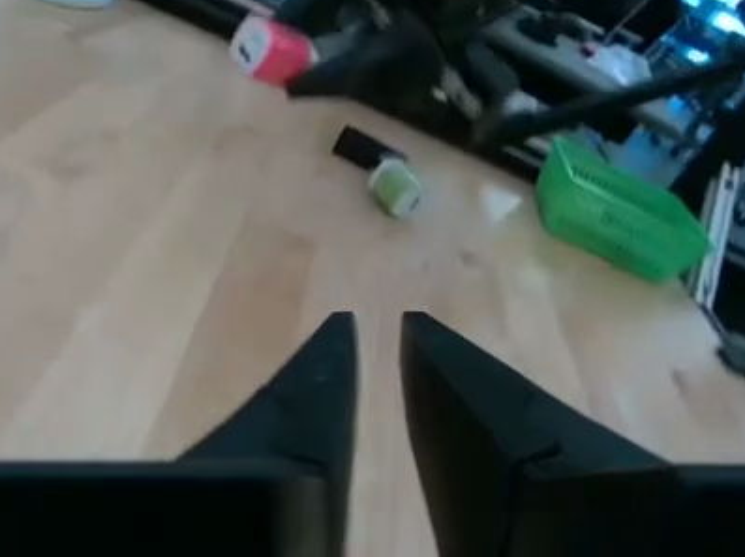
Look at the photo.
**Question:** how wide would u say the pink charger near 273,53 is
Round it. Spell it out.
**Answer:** four centimetres

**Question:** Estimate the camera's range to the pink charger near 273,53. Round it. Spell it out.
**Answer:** thirty-one centimetres

